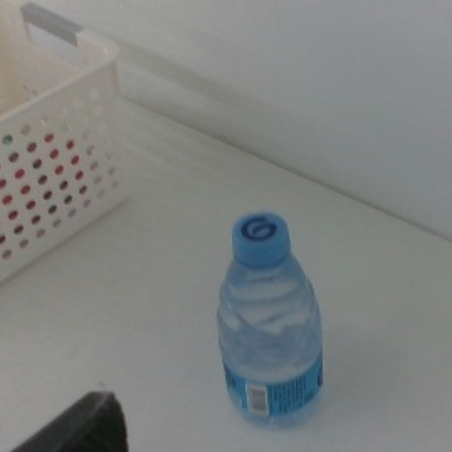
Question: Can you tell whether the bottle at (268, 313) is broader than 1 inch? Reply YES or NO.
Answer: YES

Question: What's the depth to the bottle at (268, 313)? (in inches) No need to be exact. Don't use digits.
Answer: seventeen inches

